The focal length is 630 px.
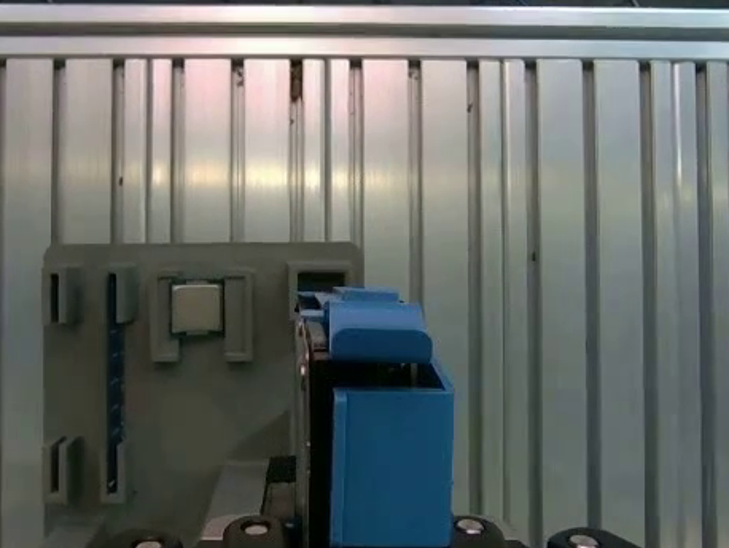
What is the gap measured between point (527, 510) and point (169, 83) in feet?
1.225

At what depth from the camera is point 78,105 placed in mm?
402

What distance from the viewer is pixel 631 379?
1.462 feet

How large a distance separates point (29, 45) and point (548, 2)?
1152mm

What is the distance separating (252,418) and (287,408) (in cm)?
2.3

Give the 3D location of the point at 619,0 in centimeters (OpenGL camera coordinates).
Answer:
(52.4, 56.2, -131.2)

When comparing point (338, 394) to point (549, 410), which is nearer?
point (338, 394)

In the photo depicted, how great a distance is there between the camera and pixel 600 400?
0.443 m

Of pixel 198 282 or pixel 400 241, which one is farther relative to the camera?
pixel 400 241

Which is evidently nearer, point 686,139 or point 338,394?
point 338,394

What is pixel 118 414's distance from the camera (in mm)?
396

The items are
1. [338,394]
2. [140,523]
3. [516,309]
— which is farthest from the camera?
[516,309]

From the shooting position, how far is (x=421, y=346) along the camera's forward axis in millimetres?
112

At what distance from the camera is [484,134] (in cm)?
43.1

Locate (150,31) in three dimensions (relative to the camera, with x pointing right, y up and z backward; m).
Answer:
(-0.146, 0.165, -0.411)

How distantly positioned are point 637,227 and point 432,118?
15.8cm

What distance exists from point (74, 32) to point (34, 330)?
202 mm

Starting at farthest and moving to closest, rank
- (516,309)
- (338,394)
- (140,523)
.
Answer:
1. (516,309)
2. (140,523)
3. (338,394)

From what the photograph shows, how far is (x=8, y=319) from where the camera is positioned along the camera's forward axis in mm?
400

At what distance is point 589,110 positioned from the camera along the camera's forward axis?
0.445 meters

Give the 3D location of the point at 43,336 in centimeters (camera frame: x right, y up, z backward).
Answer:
(-20.8, -4.1, -39.5)

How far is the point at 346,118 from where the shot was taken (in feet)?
1.383

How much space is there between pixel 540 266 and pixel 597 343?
0.065 m
